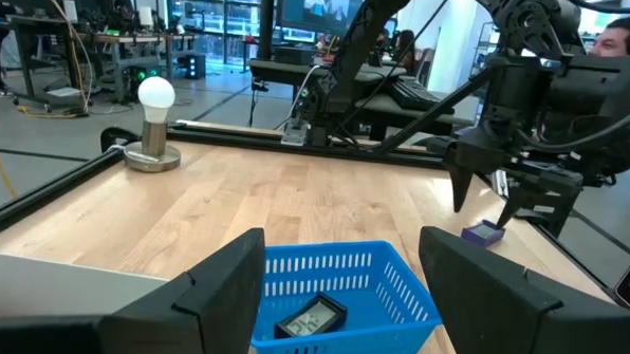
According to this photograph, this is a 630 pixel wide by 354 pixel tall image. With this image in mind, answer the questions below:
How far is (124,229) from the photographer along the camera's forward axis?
0.424 m

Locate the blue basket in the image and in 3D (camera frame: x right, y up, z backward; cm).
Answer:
(337,286), at (2.3, -11.3, -35.3)

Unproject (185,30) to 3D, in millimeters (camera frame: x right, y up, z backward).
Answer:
(-1904, 2157, -4980)

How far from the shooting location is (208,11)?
16.150ft

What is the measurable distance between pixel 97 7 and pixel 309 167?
15.742 ft

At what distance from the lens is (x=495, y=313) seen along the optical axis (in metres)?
0.070

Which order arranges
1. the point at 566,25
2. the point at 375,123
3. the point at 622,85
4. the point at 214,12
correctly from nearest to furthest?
the point at 622,85 → the point at 566,25 → the point at 375,123 → the point at 214,12

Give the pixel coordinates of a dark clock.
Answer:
(312,320)

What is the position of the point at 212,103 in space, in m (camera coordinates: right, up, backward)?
(-1.410, 1.020, -4.702)

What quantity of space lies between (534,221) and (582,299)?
0.611 meters

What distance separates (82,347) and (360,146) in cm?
77.8

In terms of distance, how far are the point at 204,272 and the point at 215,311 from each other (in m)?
0.011

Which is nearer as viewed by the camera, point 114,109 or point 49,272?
point 49,272

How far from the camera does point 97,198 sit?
0.490 m

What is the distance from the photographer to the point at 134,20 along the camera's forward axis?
450.7 cm

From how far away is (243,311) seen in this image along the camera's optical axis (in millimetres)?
82

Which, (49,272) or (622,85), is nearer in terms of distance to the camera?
(49,272)

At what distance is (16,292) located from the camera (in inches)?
9.76

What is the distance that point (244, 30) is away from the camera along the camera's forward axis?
5043 millimetres
